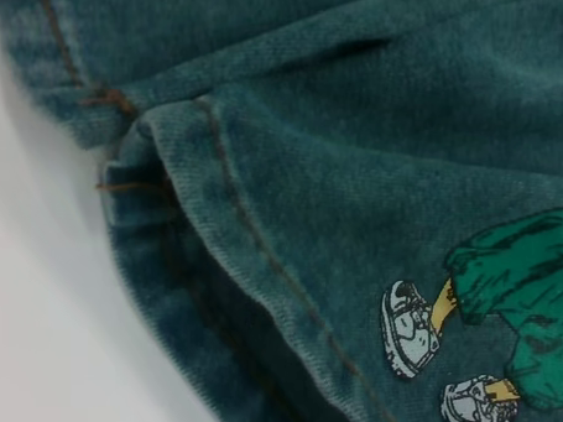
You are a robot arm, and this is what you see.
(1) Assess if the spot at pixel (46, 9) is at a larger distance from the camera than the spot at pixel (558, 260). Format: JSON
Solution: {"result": false}
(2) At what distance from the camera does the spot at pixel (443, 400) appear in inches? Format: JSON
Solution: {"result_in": 8.0}
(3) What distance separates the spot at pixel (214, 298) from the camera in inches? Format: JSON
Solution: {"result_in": 7.5}
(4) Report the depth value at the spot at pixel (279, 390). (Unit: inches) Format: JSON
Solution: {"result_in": 7.5}
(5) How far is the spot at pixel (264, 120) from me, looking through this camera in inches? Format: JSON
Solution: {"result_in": 7.6}
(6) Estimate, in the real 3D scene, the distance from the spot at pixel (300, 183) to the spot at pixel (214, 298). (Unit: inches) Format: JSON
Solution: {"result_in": 1.4}
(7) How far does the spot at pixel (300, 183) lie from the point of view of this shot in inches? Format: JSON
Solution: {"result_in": 7.6}
